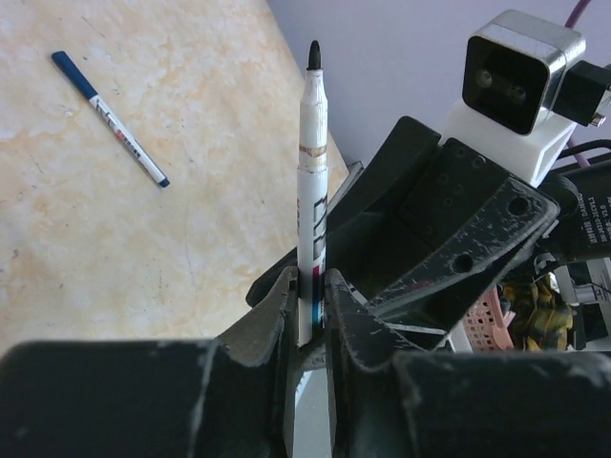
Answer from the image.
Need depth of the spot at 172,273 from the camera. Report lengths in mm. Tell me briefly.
The z-distance from the camera to the spot at 172,273 is 363mm.

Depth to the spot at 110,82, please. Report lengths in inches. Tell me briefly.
The range from the camera to the spot at 110,82 is 13.9in.

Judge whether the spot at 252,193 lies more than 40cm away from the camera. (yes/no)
yes

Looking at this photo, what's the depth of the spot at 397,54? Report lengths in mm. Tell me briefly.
From the lens, the spot at 397,54 is about 651mm away.

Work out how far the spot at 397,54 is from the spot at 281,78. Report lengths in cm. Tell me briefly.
The real-world distance between the spot at 397,54 and the spot at 281,78 is approximately 21.2cm.

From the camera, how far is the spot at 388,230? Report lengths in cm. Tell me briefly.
The spot at 388,230 sits 20.8cm from the camera.

